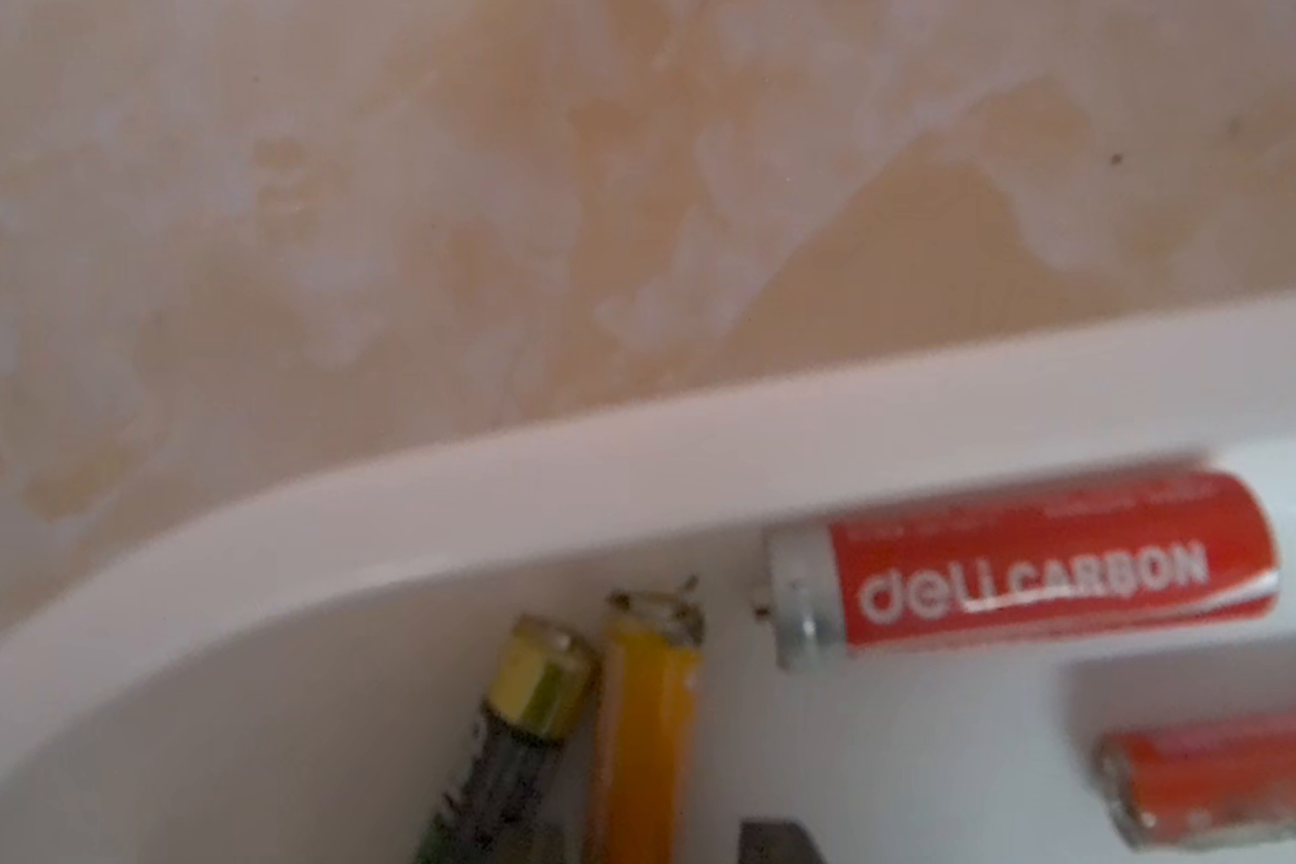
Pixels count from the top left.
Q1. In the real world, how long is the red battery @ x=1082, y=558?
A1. 50 mm or so.

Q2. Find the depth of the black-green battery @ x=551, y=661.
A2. Looks like 102 mm.

